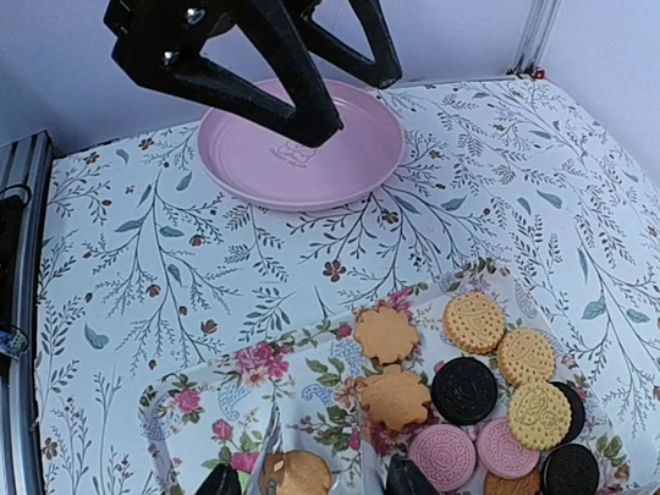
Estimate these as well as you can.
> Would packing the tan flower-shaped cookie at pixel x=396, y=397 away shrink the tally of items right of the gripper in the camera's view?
yes
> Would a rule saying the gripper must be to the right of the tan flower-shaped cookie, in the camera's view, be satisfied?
no
